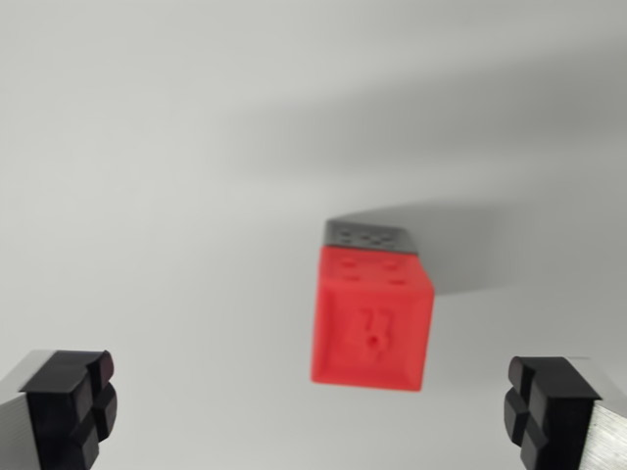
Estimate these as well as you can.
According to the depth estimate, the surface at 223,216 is 328 mm from the camera.
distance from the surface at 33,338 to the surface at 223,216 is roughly 164 mm
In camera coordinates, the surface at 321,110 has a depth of 309 mm.
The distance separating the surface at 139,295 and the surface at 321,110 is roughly 176 mm.
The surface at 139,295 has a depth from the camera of 343 mm.
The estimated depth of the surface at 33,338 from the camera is 352 mm.
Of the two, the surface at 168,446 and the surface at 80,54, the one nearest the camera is the surface at 80,54.
